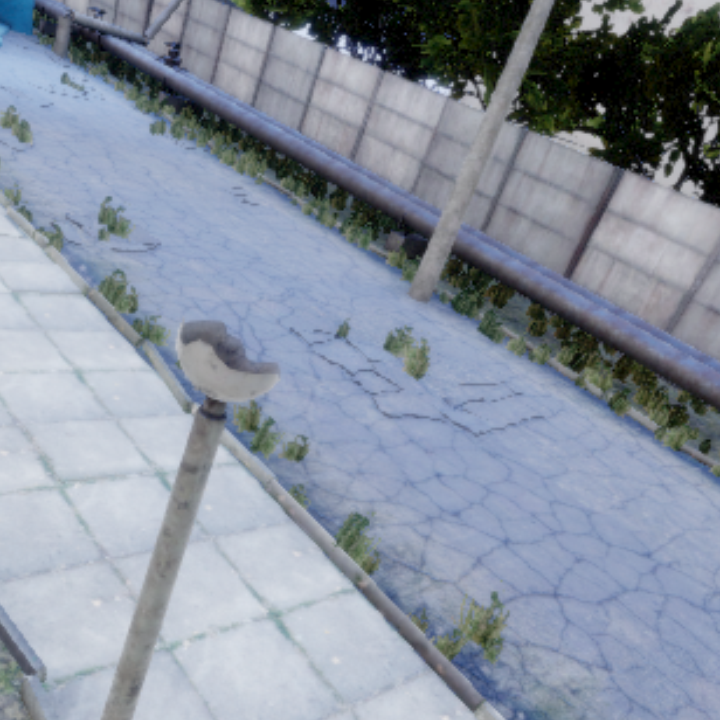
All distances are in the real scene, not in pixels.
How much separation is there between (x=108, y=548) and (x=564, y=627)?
14.7 feet

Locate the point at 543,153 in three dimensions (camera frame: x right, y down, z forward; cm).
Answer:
(455, -510, 1970)

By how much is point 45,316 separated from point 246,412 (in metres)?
3.02

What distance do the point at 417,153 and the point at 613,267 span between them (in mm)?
7200

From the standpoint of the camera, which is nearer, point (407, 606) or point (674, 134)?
point (407, 606)

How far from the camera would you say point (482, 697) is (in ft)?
18.9

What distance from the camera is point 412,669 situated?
19.7 feet

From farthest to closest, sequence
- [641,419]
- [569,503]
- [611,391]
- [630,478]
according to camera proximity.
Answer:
[611,391], [641,419], [630,478], [569,503]

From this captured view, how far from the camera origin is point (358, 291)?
50.3 ft

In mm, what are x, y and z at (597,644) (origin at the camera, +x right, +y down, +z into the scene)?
(2326, 2824, 7284)

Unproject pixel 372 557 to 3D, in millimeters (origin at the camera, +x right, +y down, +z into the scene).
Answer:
(110, 1935, 7121)

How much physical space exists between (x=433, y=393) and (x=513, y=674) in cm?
577

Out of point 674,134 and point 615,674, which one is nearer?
point 615,674

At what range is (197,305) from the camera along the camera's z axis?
37.8 feet

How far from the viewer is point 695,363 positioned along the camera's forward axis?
565 inches

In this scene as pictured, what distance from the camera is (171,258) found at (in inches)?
513

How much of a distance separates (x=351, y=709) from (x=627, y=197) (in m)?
15.7

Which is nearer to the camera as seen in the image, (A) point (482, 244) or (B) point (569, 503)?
(B) point (569, 503)

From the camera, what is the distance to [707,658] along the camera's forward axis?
7780 mm

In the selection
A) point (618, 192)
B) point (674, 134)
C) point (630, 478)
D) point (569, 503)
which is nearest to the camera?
point (569, 503)

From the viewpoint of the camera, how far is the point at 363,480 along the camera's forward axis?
27.9 ft

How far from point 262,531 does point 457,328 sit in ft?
30.4

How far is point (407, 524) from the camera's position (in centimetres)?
800
